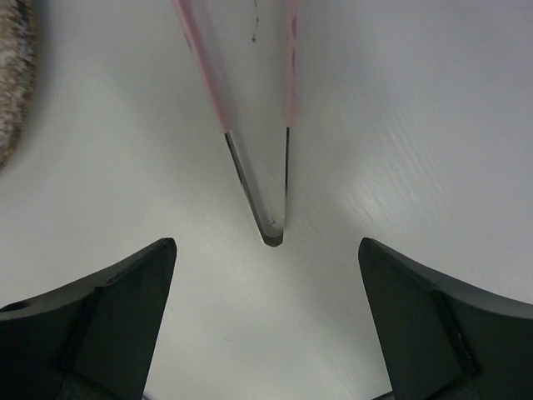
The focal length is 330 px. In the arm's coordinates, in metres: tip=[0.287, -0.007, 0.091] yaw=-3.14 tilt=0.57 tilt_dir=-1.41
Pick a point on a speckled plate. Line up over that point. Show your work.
Speckled plate: at (17, 27)
Spot straight below the gripper: (279, 194)
Offset right in the picture ≈ -0.154 m
Offset up in the picture ≈ 0.106 m
Picture right, in the arm's axes = (cos(yaw), sin(yaw)) = (cos(-3.14), sin(-3.14)) = (-1.000, -0.002)
Picture up, in the arm's axes = (-sin(yaw), cos(yaw)) = (0.002, -1.000)
Move = offset right × picture right + offset up × picture up = -0.154 × (-1.000, -0.002) + 0.106 × (0.002, -1.000) = (0.154, -0.106) m
Goal = tip + move = (0.287, -0.007) + (0.154, -0.106) = (0.441, -0.113) m
Distance to move = √(0.154² + (-0.106)²) = 0.187 m
Lined up before the move (within 0.02 m)? 0.187 ≥ 0.02, so no
